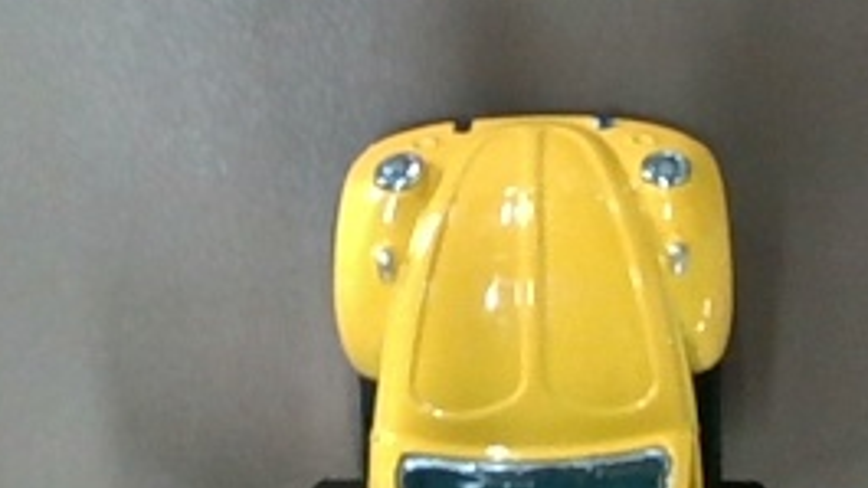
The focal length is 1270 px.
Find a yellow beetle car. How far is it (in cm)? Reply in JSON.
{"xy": [528, 260], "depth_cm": 14.1}
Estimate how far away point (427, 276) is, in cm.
14.0
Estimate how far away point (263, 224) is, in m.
0.16
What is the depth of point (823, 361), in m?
0.17
